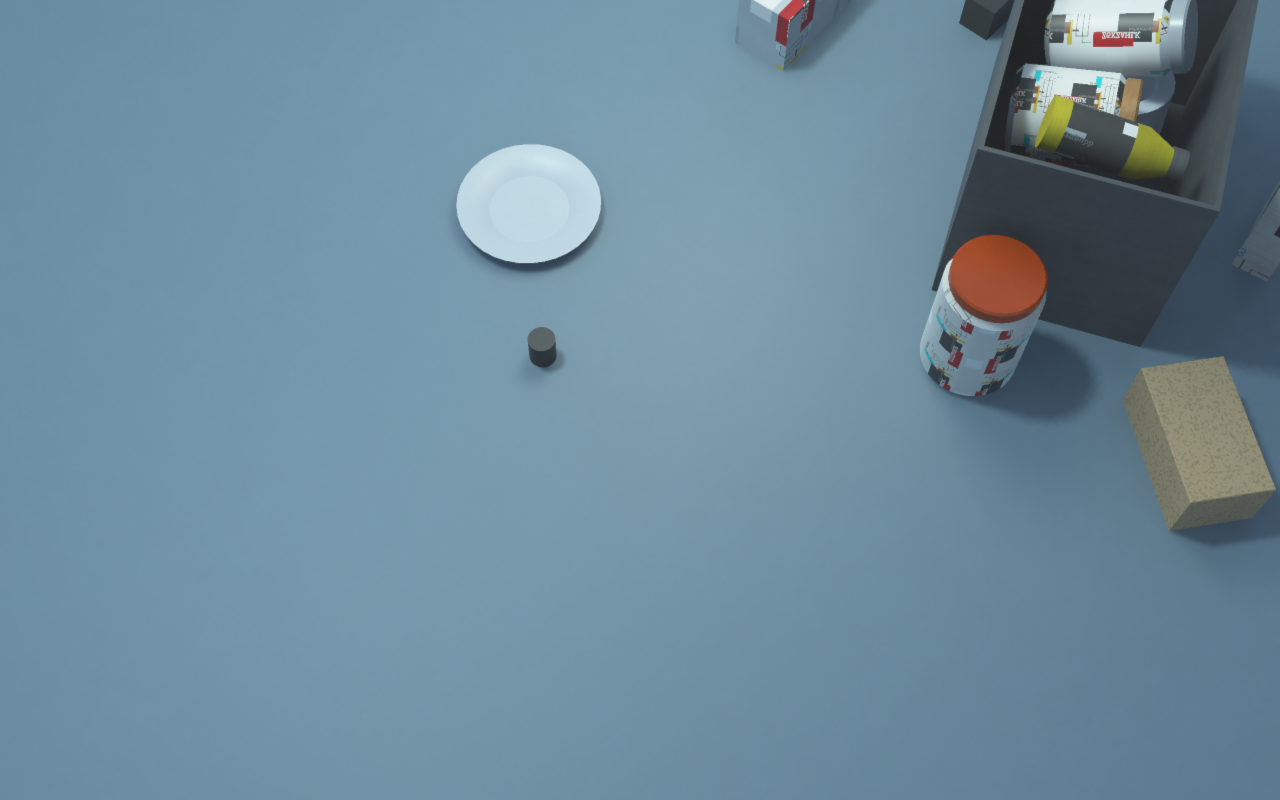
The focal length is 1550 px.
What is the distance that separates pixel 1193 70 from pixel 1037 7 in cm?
16.8

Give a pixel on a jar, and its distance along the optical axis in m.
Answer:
(1123, 36), 1.382 m

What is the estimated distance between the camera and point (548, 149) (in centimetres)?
153.2

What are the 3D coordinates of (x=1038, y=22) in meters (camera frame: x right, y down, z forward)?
(0.397, -0.376, 1.544)

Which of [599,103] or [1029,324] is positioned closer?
[1029,324]

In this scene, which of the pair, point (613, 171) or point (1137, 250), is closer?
point (1137, 250)

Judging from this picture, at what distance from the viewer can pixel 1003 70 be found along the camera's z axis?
1.320m

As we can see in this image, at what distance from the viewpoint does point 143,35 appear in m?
1.615

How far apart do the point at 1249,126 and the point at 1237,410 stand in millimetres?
375

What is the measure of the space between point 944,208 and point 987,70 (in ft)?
0.602

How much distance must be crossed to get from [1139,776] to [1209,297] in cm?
47.7

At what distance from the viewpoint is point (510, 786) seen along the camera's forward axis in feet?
4.104

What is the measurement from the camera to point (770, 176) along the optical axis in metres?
1.536

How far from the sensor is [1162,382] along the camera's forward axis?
1361 mm

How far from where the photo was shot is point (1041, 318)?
145.8 centimetres

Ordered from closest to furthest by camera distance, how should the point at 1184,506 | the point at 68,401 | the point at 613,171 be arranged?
the point at 1184,506
the point at 68,401
the point at 613,171

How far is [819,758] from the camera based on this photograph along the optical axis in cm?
126.3

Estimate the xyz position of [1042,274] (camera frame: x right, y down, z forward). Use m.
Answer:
(0.342, -0.107, 1.316)
